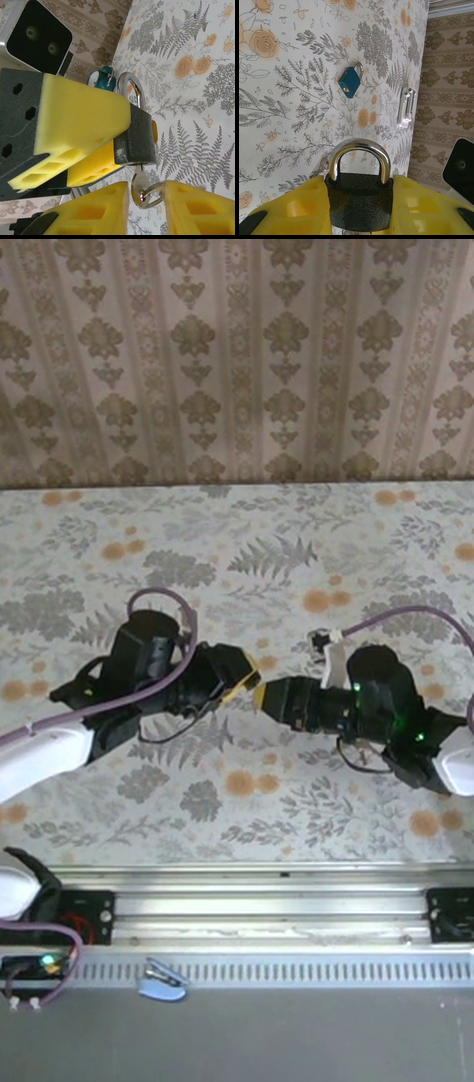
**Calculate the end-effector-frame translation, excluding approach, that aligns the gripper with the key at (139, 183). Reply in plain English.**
Needs 4 millimeters to the left and 4 millimeters up to point at the key at (139, 183).

